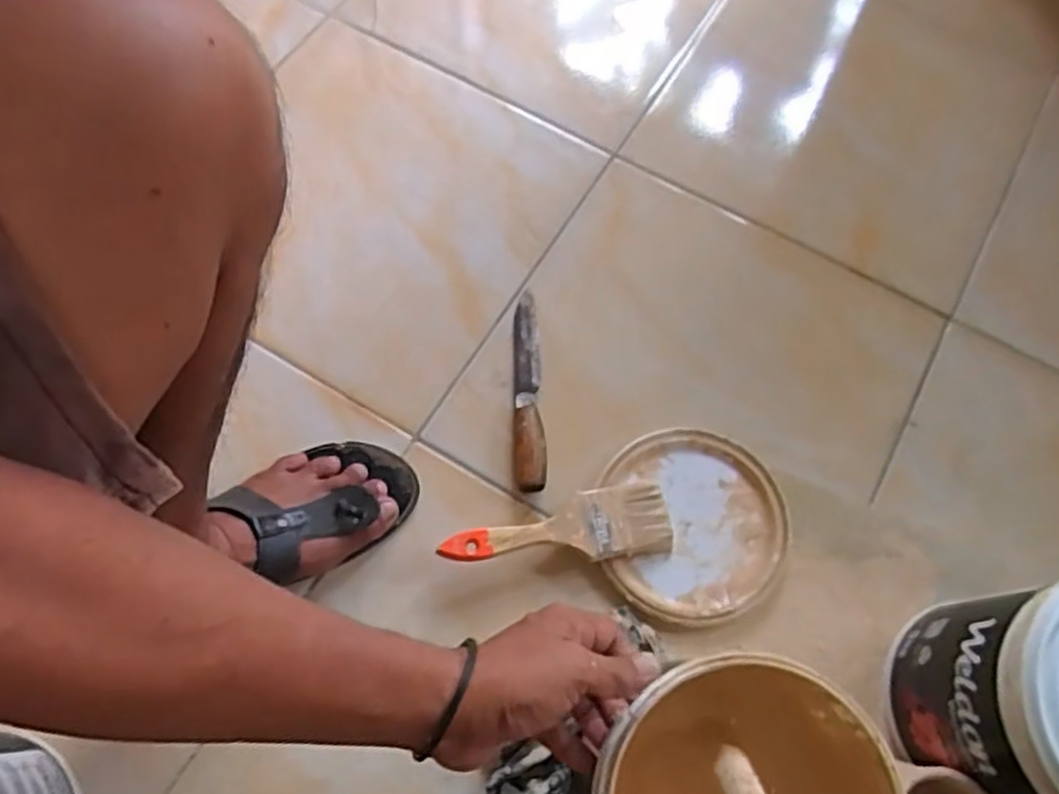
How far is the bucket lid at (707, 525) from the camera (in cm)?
68.6
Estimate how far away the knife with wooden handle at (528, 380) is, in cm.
73.2
